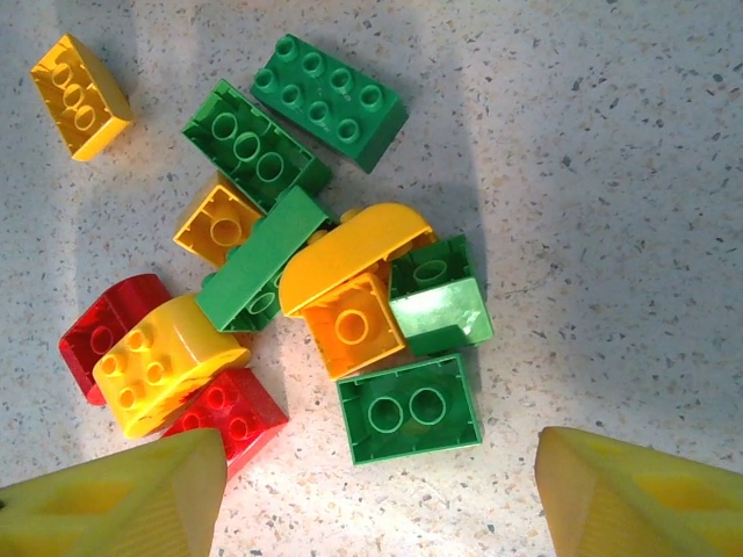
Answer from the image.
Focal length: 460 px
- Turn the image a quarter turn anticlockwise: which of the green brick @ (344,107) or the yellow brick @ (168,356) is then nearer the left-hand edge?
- the green brick
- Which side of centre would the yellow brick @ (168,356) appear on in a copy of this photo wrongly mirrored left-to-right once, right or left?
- right
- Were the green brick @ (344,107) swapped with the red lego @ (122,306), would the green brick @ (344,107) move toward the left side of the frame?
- yes
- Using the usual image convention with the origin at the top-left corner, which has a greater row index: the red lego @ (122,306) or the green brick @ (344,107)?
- the red lego
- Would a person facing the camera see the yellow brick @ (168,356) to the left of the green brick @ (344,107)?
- no
